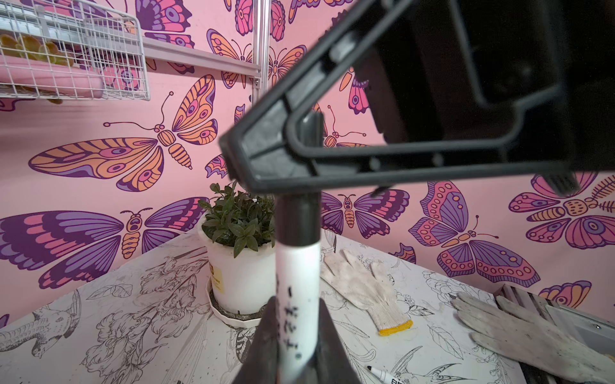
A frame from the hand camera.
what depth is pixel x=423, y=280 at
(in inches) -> The camera is separated from pixel x=423, y=280 by 19.6 in.
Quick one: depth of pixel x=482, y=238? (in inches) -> The distance between the lens and pixel x=482, y=238 is 19.8 in.
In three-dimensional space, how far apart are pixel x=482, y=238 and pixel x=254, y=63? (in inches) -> The straight-line distance between pixel x=482, y=238 and pixel x=254, y=63 is 28.9 in.
